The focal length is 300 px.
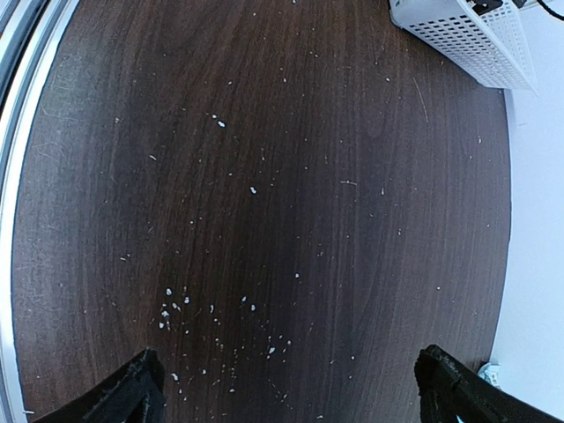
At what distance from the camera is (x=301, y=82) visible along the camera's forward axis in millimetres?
228

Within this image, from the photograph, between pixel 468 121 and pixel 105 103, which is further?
pixel 468 121

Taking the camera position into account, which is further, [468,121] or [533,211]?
[533,211]

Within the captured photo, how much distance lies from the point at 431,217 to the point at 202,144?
261 millimetres

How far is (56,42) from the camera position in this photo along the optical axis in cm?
13.3

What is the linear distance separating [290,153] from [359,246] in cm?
10.2

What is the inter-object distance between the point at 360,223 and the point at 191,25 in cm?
21.2

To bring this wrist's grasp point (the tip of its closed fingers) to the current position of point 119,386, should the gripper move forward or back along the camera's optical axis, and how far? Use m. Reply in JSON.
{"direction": "back", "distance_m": 0.028}

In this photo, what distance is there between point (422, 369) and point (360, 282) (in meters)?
0.17

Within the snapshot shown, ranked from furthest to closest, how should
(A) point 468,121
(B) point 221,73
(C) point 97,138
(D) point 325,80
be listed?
(A) point 468,121 → (D) point 325,80 → (B) point 221,73 → (C) point 97,138

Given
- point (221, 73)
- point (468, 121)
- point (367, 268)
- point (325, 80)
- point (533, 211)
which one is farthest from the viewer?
point (533, 211)

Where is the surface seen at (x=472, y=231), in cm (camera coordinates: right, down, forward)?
(27.2, 3.2, 37.8)

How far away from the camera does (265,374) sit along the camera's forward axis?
0.21 metres

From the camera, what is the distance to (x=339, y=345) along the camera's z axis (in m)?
0.24

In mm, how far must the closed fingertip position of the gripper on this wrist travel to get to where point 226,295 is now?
111

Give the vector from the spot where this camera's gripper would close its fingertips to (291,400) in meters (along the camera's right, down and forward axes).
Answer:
(0.003, 0.108, 0.127)

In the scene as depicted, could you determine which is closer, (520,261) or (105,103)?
(105,103)

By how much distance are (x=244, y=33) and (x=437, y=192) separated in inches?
10.66

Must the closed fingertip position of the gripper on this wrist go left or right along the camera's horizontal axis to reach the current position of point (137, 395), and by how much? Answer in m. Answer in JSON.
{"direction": "left", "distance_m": 0.048}

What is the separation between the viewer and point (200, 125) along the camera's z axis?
18.7 centimetres

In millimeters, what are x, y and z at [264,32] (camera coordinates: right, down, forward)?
(-17, -143, 211)

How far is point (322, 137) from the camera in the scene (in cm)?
23.7

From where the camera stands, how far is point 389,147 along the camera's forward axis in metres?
0.28

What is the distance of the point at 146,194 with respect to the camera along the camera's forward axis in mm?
170

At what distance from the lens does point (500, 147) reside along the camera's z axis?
456mm

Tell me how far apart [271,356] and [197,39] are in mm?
242

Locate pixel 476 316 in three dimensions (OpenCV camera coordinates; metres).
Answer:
(0.309, 0.174, 0.396)
